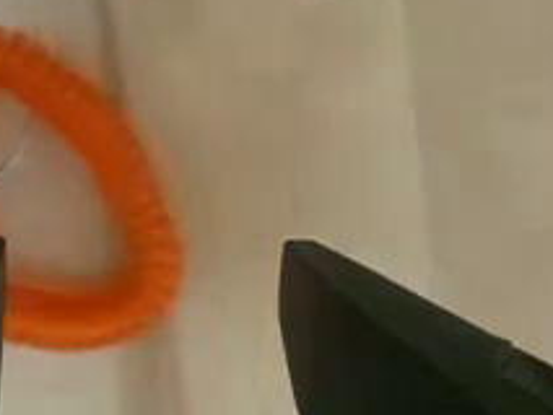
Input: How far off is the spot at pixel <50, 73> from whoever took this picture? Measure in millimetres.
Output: Approximately 130 mm.
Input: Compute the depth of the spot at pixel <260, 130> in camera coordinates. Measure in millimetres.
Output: Approximately 140 mm.
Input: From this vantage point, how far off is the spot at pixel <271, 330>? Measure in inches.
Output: Estimated at 5.8 in.
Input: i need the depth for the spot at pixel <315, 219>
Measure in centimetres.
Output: Estimated at 14.5 cm.
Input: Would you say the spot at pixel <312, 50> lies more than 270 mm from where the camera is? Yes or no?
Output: No
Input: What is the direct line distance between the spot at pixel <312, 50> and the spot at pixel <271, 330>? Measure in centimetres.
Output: Roughly 4.7 cm in a straight line.
